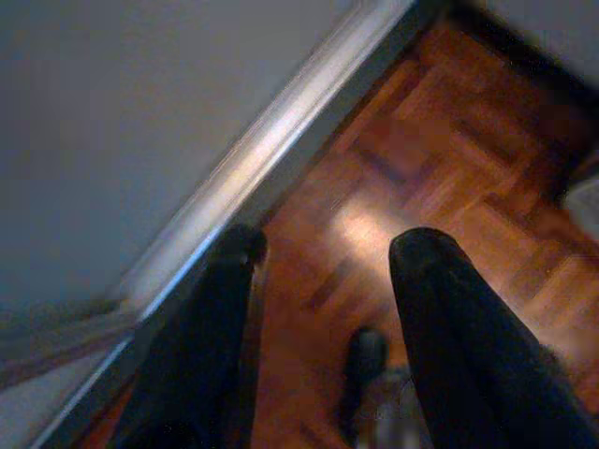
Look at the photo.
the surface at (440, 257) range from camera (cm):
7.8
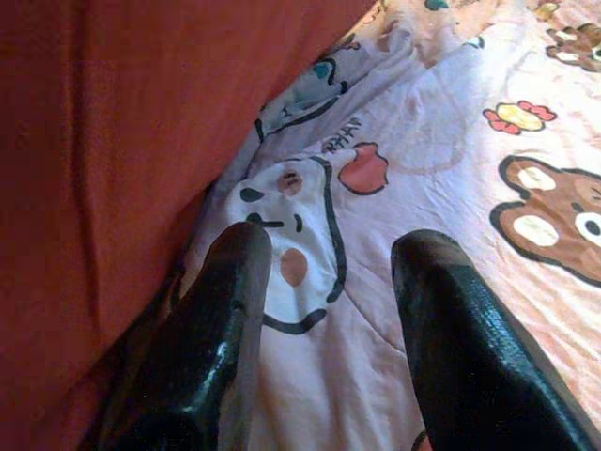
the surface at (545, 82) range from camera (cm):
59.5
